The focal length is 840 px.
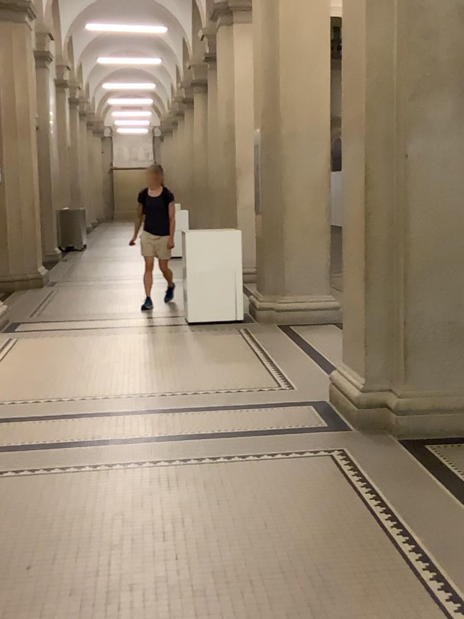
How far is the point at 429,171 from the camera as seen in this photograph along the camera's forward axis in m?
4.75

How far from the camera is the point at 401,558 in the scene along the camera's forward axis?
3.31 meters

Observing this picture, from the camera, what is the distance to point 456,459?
4445mm

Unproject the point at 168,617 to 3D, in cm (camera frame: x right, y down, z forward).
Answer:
(-21, 104, 291)

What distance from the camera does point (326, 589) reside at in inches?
121

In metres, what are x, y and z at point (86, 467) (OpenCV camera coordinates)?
(-0.76, 0.82, 4.43)

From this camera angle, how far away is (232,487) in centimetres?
412

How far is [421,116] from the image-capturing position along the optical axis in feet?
15.5

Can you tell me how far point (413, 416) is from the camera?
4.85 m

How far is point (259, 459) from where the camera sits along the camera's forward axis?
14.8 ft

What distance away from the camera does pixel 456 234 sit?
15.8 feet
